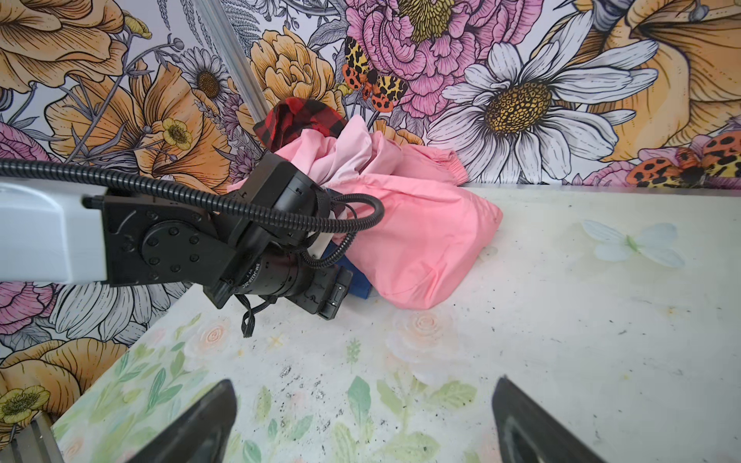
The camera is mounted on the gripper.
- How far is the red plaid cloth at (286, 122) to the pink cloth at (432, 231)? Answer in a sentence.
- The segment joining the red plaid cloth at (286, 122) and the pink cloth at (432, 231) has a length of 36.2 cm.
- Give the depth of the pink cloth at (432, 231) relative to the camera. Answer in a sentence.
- The distance between the lens and the pink cloth at (432, 231) is 38.2 cm.
